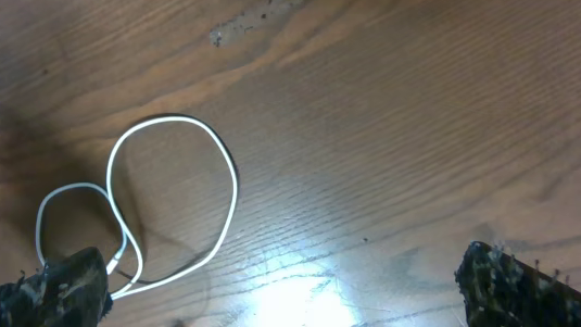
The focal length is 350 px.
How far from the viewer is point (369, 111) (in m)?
0.286

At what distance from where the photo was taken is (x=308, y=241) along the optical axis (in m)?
0.303

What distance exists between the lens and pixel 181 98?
299mm

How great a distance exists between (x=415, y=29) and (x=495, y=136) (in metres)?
0.104

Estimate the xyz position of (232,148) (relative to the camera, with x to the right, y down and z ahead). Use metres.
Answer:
(-0.049, -0.013, 0.300)

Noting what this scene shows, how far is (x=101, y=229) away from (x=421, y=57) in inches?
12.45

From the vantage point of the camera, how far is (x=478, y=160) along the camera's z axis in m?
0.283

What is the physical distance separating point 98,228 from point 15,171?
3.85 inches

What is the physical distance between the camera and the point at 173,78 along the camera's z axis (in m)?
0.297

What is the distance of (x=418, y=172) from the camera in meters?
0.288

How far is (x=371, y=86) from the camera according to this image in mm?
284

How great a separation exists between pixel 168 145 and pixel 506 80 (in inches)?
10.95

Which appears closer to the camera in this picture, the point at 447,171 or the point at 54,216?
the point at 447,171

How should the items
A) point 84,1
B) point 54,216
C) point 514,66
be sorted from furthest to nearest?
point 54,216
point 84,1
point 514,66

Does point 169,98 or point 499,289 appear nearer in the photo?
point 499,289

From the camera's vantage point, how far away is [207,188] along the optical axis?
0.306 metres

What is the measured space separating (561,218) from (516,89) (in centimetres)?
10.7

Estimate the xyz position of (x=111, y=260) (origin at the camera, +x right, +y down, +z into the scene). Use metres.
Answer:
(-0.167, 0.090, 0.322)

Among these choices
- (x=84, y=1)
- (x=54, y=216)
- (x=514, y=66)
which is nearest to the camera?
(x=514, y=66)

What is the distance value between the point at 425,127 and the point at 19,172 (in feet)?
1.206

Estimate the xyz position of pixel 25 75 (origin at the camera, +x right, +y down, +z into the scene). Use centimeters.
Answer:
(-24.4, -8.1, 30.9)

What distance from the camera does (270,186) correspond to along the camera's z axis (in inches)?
11.83

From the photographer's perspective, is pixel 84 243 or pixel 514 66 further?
pixel 84 243
